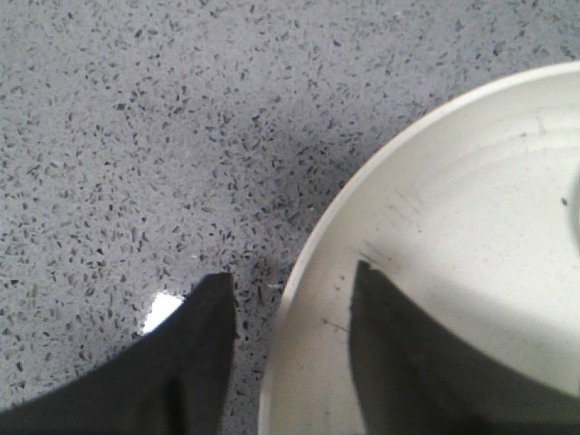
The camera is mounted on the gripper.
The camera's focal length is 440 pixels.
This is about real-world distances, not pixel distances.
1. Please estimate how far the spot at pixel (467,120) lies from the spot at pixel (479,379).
8.2 cm
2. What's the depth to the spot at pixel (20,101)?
16.4 cm
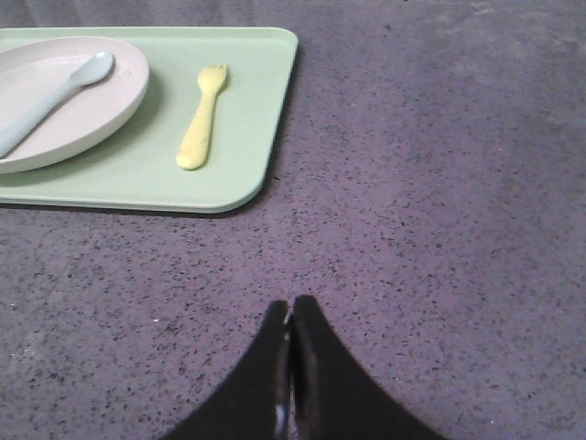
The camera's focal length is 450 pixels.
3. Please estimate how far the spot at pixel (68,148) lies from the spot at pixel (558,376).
34.5 cm
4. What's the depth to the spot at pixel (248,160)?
35.2 cm
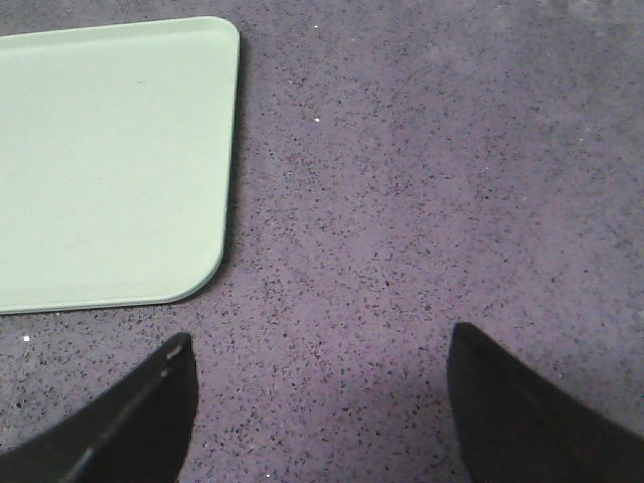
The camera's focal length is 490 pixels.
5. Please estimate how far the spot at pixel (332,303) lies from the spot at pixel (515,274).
10.9 cm
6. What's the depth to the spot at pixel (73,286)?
31.1 cm
